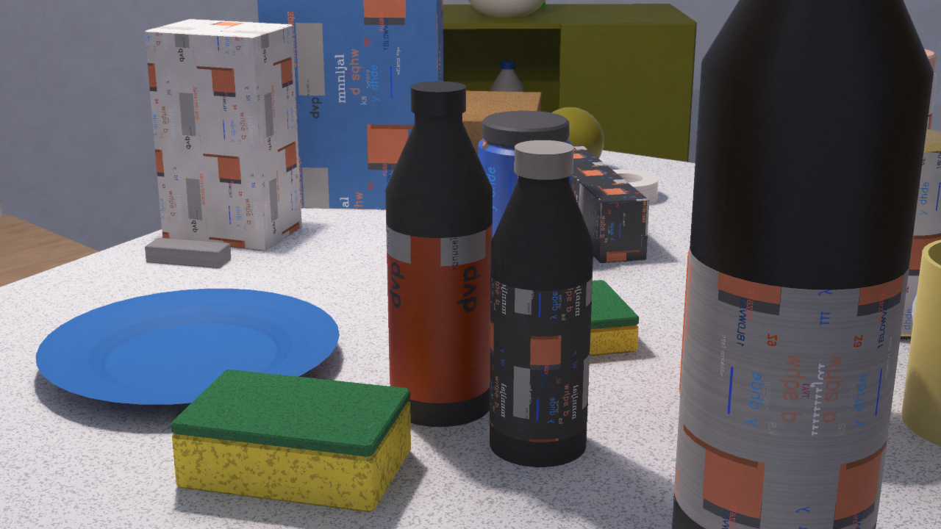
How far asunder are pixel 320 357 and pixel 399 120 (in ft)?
1.207

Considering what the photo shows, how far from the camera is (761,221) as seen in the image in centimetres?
46.4

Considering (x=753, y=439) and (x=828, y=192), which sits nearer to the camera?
(x=828, y=192)

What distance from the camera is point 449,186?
654mm

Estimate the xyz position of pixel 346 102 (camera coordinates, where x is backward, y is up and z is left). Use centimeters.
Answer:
(-106.8, 14.1, 10.8)

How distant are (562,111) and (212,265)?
1.319 feet

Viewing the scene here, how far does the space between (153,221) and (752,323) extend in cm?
315.4

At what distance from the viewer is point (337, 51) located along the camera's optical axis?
1054 millimetres

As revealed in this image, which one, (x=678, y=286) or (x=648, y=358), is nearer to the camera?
(x=648, y=358)

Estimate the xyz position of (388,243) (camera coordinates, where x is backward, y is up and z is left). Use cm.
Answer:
(-68.1, 1.2, 4.6)

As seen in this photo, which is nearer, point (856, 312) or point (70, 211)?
point (856, 312)

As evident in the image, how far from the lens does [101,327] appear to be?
2.651 feet

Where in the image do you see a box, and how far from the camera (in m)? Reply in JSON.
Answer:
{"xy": [609, 209], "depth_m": 0.949}

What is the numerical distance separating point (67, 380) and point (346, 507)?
0.217m

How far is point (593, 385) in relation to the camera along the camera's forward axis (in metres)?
0.750

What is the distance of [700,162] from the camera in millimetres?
489

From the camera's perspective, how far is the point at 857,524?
508mm

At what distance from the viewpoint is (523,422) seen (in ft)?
2.117

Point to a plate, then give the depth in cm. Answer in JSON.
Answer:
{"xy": [184, 344], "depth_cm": 79.9}
